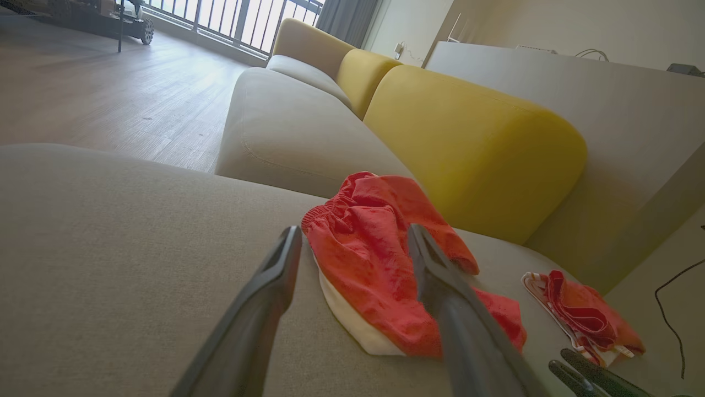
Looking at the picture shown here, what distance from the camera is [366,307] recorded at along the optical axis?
0.767 feet

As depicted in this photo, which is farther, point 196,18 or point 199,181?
point 196,18

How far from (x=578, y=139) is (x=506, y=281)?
51.8 centimetres

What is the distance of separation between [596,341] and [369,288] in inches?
13.10

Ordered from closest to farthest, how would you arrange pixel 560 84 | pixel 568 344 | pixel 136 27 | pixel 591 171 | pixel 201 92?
1. pixel 568 344
2. pixel 591 171
3. pixel 560 84
4. pixel 201 92
5. pixel 136 27

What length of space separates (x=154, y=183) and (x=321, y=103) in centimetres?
90.0

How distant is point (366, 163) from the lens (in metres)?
0.720

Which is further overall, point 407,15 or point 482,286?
point 407,15

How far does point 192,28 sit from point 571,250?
3.432 metres

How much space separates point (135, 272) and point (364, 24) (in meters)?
3.282

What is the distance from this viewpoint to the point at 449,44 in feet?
4.955

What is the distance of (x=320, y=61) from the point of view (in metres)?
2.309

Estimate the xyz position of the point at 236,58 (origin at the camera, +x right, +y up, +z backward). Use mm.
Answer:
(-1203, 1399, -2797)

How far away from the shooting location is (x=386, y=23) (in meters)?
2.418

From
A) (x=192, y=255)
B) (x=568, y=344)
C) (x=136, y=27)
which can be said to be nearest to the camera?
(x=192, y=255)

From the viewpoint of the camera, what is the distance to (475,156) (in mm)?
726

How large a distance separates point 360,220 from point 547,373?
0.861 ft

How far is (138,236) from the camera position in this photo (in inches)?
9.06

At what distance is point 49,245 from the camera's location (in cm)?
19.2

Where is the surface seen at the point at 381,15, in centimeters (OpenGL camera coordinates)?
(30.0, 172.9, -261.7)

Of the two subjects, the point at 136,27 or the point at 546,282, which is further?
the point at 136,27

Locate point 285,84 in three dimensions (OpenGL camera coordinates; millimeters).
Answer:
(-283, 467, -1168)

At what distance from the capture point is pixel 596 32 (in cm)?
94.2
